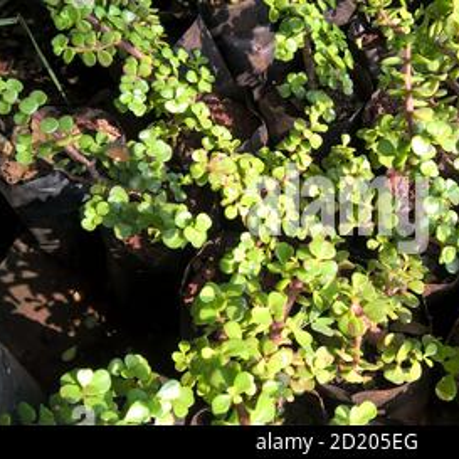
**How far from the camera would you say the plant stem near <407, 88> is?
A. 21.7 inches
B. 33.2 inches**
B

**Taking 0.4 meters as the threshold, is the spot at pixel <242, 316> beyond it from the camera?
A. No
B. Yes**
B

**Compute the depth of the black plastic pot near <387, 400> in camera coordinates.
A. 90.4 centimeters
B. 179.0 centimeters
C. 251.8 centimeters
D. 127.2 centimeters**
A

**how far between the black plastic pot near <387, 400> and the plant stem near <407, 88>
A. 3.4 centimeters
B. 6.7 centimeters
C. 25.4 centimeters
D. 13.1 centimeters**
C

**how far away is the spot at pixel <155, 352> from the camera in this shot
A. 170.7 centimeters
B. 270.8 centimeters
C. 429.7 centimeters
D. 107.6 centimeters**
D

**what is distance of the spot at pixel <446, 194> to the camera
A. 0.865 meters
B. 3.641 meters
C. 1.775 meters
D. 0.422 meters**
A

